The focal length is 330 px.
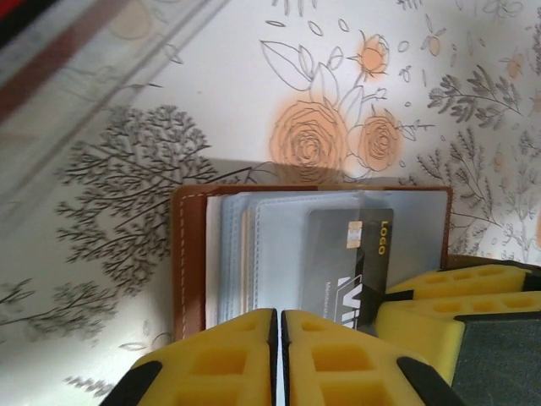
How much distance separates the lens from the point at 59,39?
0.09 metres

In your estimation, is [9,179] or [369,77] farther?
[369,77]

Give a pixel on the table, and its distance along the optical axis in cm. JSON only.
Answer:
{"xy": [380, 51], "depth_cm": 15.1}

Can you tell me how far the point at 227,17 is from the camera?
111 millimetres

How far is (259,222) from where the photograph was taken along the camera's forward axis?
0.359 feet

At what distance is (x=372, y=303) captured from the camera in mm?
147

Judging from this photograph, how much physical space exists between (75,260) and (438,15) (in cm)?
19.9

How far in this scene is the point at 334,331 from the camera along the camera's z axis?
7.5 centimetres

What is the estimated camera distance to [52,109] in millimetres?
87

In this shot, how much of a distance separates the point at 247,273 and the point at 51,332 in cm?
5.9

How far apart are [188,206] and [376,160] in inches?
3.75

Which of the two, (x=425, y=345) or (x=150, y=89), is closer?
(x=150, y=89)

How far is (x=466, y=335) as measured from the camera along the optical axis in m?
0.11

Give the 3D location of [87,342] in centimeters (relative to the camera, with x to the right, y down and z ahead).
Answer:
(-5.6, 4.2, 9.8)

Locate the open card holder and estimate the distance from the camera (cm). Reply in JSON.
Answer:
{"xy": [190, 254], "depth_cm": 10.6}

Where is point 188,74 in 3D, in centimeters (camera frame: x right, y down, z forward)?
(-2.7, -4.2, 10.6)

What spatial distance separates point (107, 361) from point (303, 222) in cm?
7.8

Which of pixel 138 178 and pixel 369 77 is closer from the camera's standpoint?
pixel 138 178

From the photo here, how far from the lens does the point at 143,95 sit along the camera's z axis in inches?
3.92
